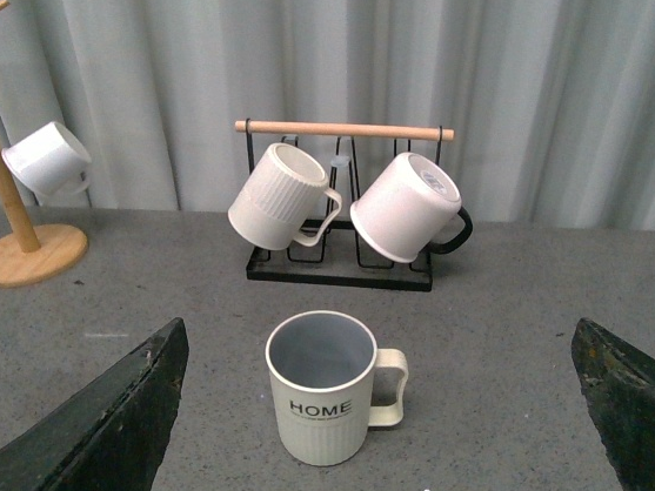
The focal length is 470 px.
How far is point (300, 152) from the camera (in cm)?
53.3
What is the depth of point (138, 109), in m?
0.635
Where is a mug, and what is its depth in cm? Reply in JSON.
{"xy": [325, 355], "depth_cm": 40.7}
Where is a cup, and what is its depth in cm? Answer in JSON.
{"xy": [288, 181], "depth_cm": 48.3}
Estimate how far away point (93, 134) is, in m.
0.666
